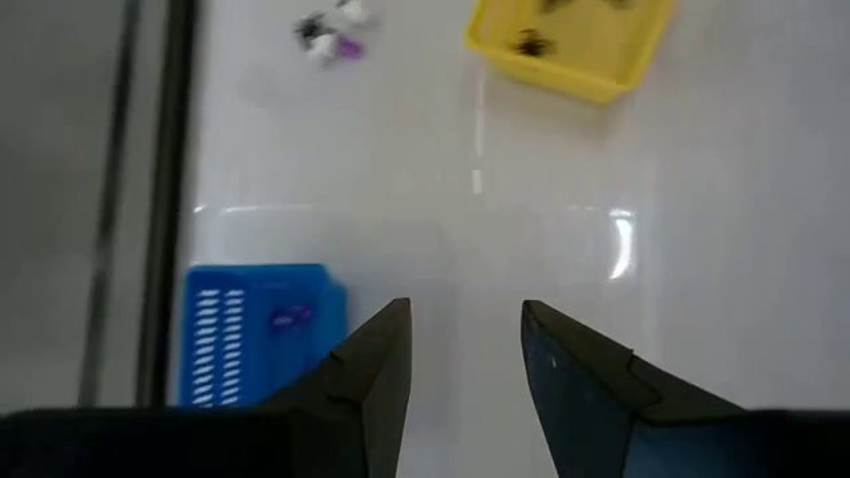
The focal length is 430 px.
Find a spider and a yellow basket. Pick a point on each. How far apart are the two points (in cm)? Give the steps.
Spider: at (535, 45), depth ~ 31.8 cm
Yellow basket: at (603, 33), depth ~ 30.7 cm
Difference in the image plane ~ 4.6 cm
Depth difference = 31.8 - 30.7 = 1.1 cm
Straight-line distance = sqrt(difference in the image plane**2 + depth difference**2) = sqrt(4.6**2 + 1.1**2) = 4.7 cm
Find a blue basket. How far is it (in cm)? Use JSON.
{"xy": [263, 311], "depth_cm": 34.8}
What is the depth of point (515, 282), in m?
0.307
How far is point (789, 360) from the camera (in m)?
0.263
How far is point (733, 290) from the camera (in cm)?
27.4
